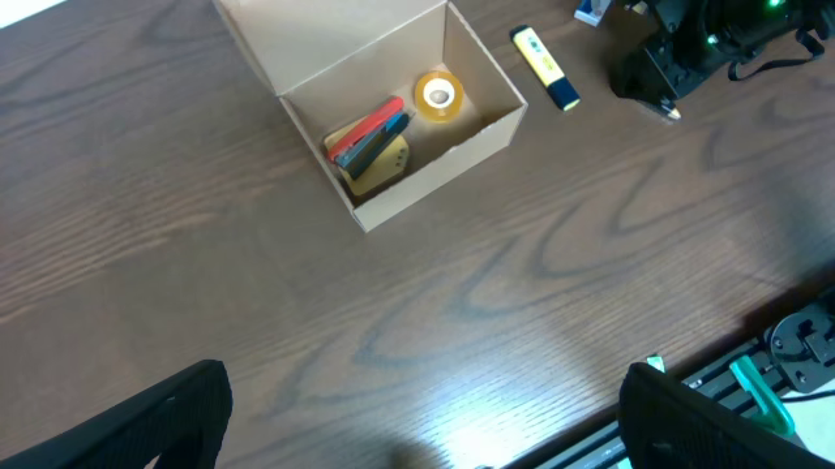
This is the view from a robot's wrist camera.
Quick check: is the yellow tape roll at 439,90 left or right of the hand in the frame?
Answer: Right.
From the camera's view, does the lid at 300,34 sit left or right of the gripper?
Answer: Left.
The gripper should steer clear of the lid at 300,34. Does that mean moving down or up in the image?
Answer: Down.
